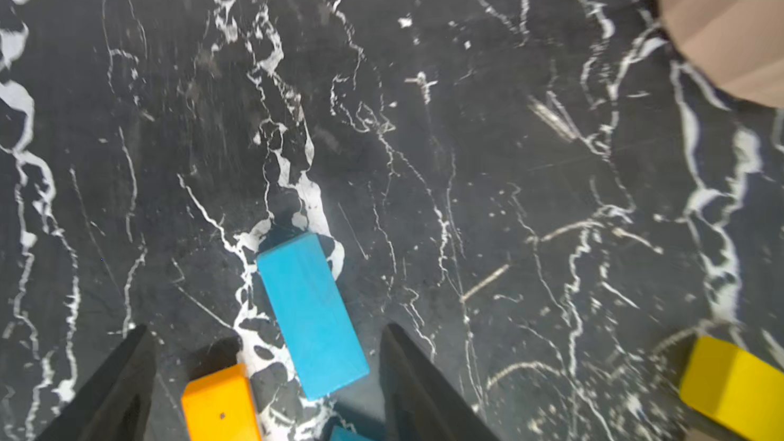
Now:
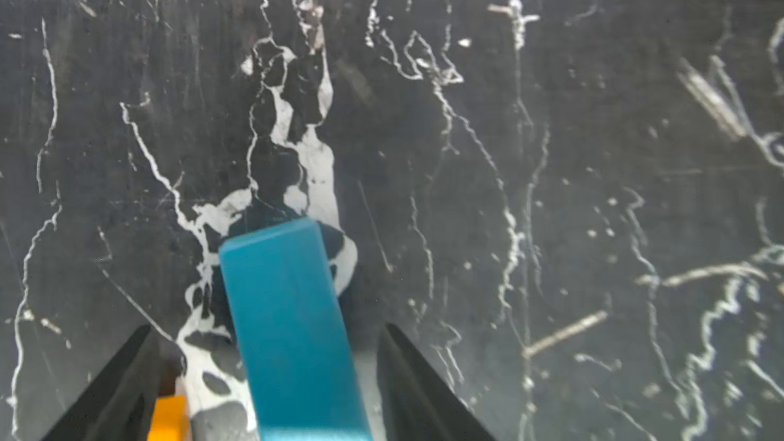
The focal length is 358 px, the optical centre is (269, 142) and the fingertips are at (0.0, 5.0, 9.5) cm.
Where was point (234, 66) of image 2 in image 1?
[248, 140]
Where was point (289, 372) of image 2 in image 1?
[310, 329]
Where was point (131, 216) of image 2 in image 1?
[194, 248]
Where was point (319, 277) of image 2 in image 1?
[322, 269]
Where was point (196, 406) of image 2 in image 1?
[252, 369]
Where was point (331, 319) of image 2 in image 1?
[333, 295]
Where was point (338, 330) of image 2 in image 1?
[338, 302]
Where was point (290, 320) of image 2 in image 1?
[306, 299]
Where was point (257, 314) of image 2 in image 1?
[285, 298]
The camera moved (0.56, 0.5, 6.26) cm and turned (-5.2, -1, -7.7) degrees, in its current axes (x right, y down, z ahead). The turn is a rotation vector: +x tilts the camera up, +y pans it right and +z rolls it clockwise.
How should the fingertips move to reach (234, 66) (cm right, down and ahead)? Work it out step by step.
In image 1: (248, 140)
Lens distortion: small, but non-square pixels can throw off triangulation
Depth by eye: about 11.8 cm
Right of the camera: about -1.2 cm
Down from the camera: about -2.3 cm
Offset = (right, down, depth) - fingertips = (-1.2, -2.3, 11.8) - (0.0, 5.0, 9.5) = (-1.2, -7.3, 2.3) cm
If I closed now, would that point be between the fingertips? no
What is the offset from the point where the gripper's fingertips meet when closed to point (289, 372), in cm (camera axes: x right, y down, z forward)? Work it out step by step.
In image 1: (310, 329)
Lens distortion: small
Corrected for the turn = (310, 329) rotated by (5.2, 1, 7.7) degrees = (292, 294)
Shift in y = 294 - 372 = -78 px
Pixels from centre = 294 - 142 = 152 px
Depth = (focal length * move down - pixels from centre * move ahead) / shift = (358 * 0.5 - 152 * 6.26) / (-78) = (179 - 951.52) / (-78) = -772.52 / (-78) = 9.9 cm
Right of the camera: about 0.6 cm
Down from the camera: about 6.0 cm
Offset = (right, down, depth) - fingertips = (0.6, 6.0, 9.9) - (0.0, 5.0, 9.5) = (0.6, 1.0, 0.4) cm
If I closed now, would that point be between the fingertips? maybe
